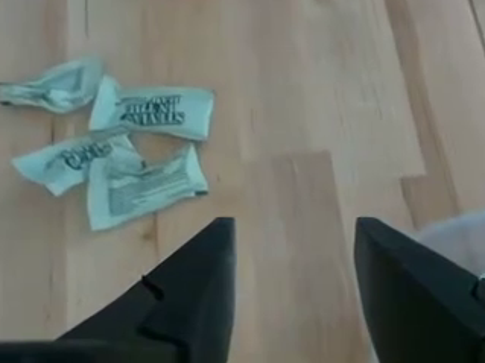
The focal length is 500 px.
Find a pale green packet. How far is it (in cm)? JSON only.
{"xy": [131, 193], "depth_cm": 23.9}
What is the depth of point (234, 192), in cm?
24.1
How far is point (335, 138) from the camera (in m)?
0.245
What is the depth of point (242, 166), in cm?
24.5
